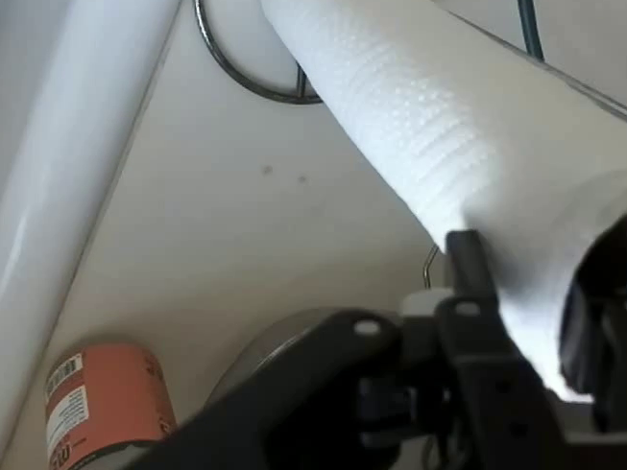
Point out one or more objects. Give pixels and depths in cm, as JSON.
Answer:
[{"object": "sink", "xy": [96, 39], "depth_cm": 35.2}, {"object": "paper towel roll", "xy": [419, 98], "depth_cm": 19.9}, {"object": "orange-labelled bottle", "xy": [111, 396], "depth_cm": 39.5}]

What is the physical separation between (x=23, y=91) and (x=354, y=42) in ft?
0.706

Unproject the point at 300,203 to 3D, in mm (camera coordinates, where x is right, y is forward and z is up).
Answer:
(-8, 448, 20)

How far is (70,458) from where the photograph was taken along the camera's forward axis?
36.6 centimetres

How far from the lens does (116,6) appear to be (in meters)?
0.347

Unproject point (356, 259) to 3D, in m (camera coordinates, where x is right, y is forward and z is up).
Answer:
(0.030, 0.485, -0.017)

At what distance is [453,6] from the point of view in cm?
41.8

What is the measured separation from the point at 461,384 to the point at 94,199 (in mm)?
329

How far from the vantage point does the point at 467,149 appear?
0.572ft

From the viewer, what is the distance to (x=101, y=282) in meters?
0.425

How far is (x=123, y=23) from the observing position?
35.2 centimetres

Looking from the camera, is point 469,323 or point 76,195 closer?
point 469,323

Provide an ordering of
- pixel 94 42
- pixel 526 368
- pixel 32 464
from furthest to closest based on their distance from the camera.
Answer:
pixel 32 464, pixel 94 42, pixel 526 368

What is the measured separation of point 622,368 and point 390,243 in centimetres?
37.6

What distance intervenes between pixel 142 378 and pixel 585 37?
0.360 m

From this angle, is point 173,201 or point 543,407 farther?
point 173,201

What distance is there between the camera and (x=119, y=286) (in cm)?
43.1

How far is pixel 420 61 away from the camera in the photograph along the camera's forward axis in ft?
0.689
